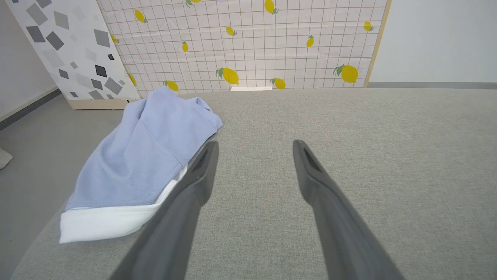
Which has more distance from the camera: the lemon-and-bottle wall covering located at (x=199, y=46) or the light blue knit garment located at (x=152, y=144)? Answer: The lemon-and-bottle wall covering.
